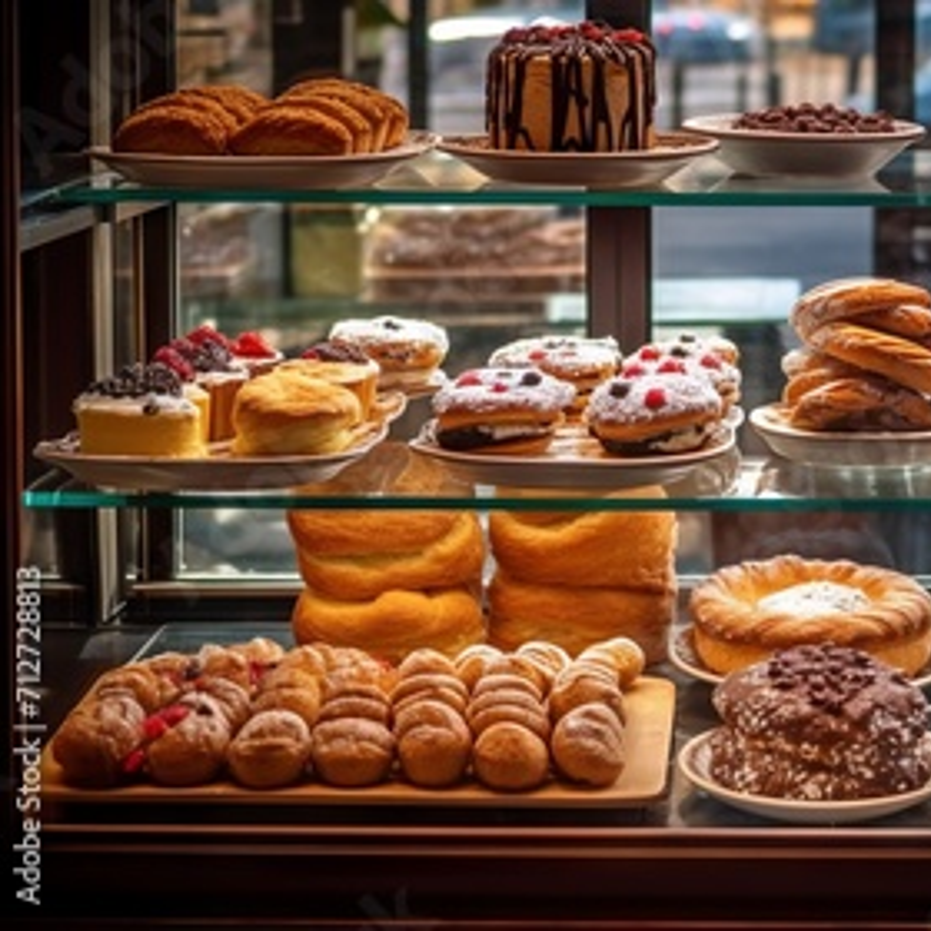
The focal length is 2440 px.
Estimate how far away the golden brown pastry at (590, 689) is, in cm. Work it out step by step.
Opposite edges: (549, 692), (624, 692)
True size ≈ 8.8 cm
Size in pixels = 624 − 549 = 75 px
Depth = focal length × true size ÷ size in pixels = 2440 × 8.8 ÷ 75 = 286.3 cm
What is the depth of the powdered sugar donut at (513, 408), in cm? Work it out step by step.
Opposite edges: (432, 403), (575, 398)
True size ≈ 16.3 cm
Size in pixels = √((575 − 432)² + (403 − 398)²) = 143 px
Depth = focal length × true size ÷ size in pixels = 2440 × 16.3 ÷ 143 = 278.1 cm
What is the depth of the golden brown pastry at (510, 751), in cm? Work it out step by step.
Opposite edges: (472, 756), (548, 756)
True size ≈ 8.6 cm
Size in pixels = 548 − 472 = 76 px
Depth = focal length × true size ÷ size in pixels = 2440 × 8.6 ÷ 76 = 276.1 cm
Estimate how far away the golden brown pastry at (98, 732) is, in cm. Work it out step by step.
Opposite edges: (123, 690), (74, 784)
True size ≈ 11.9 cm
Size in pixels = √((123 − 74)² + (784 − 690)²) = 106 px
Depth = focal length × true size ÷ size in pixels = 2440 × 11.9 ÷ 106 = 273.9 cm
